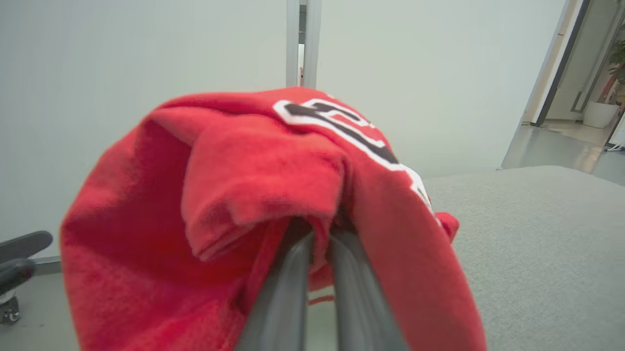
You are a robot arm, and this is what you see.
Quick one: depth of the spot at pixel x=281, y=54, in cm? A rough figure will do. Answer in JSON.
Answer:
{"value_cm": 63}
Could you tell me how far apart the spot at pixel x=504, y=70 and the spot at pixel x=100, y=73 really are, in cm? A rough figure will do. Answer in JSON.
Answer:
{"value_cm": 126}
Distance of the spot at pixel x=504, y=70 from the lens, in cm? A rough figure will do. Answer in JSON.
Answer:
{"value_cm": 87}
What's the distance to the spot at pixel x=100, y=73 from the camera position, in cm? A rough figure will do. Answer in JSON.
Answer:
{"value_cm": 52}
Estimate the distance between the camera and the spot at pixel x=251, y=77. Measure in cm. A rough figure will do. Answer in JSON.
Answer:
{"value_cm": 63}
